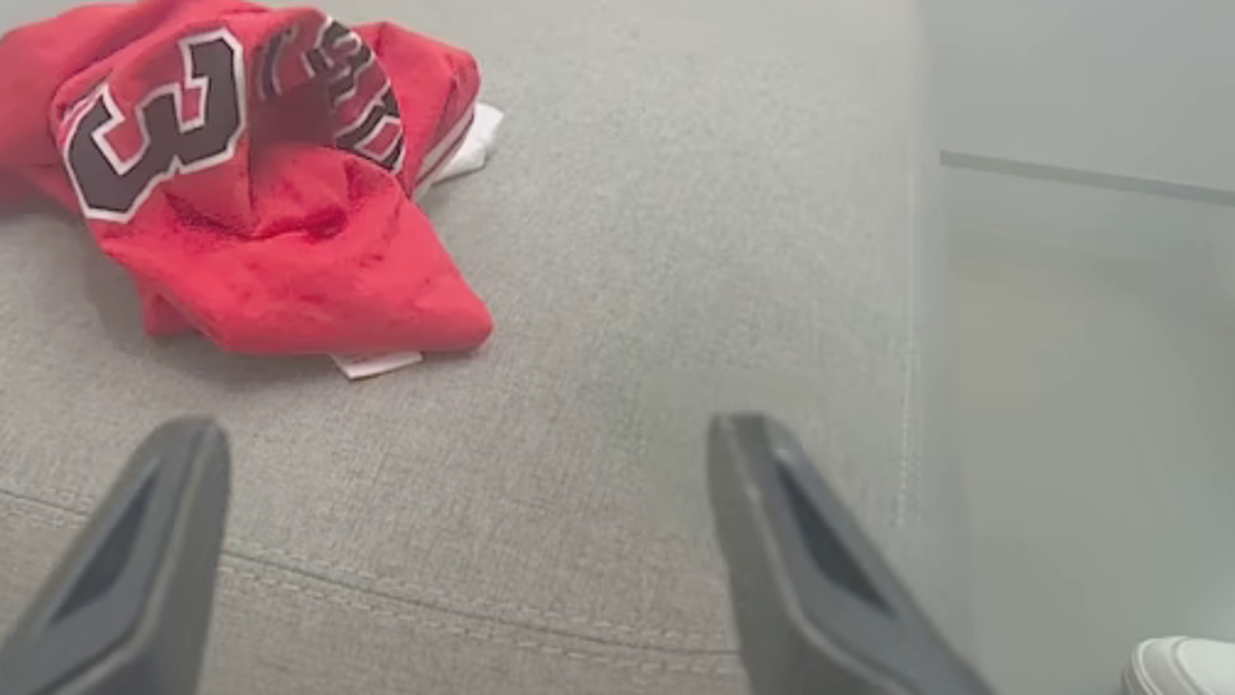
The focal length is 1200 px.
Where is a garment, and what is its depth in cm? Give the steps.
Location: (232, 124)
Edge pixels: (183, 327), (252, 2)
Size in the image = √((252 − 183)² + (327 − 2)²) = 332 px
Physical size ≈ 9.6 cm
Distance = focal length × physical size ÷ size in the image = 1200 × 9.6 ÷ 332 = 34.7 cm
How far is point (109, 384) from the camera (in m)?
0.36
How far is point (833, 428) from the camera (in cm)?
36.4
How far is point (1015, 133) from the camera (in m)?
1.23
